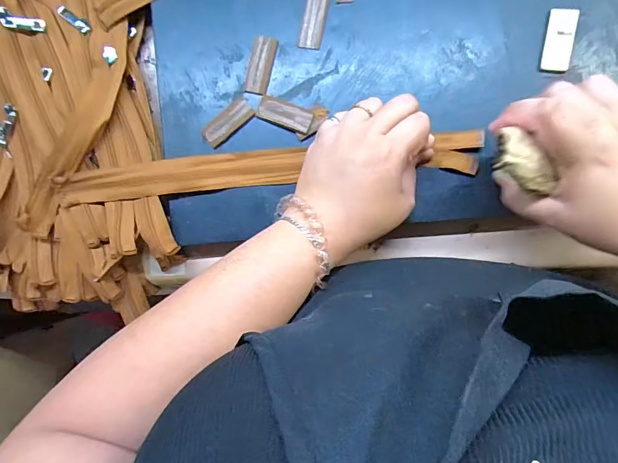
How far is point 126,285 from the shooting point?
1.222ft

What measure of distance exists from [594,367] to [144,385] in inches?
8.86

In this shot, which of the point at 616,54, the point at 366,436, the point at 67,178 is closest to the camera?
the point at 366,436

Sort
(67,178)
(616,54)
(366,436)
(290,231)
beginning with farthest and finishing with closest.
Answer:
1. (67,178)
2. (616,54)
3. (290,231)
4. (366,436)

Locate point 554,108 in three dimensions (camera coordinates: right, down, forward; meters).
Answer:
(0.155, -0.077, 0.248)

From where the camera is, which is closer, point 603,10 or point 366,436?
point 366,436

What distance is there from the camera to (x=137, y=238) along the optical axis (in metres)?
0.35

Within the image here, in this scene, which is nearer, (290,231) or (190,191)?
(290,231)

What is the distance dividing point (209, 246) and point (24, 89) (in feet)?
0.75

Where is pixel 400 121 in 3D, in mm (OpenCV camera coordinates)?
(68, -81, 287)

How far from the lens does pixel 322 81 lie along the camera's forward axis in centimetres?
34.0

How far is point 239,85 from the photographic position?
348 millimetres

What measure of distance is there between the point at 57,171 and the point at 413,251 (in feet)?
1.11

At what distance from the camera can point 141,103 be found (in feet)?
1.21

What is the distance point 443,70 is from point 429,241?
0.492ft

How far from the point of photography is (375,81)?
337 mm

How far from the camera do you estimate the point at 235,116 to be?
345mm

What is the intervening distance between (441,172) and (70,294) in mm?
366

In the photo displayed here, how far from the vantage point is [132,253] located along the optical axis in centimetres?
34.6

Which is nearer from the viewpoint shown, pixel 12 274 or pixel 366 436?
pixel 366 436

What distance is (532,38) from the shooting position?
0.32 meters

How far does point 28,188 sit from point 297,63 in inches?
11.31

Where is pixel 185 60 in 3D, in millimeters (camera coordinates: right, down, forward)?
(-112, -155, 350)
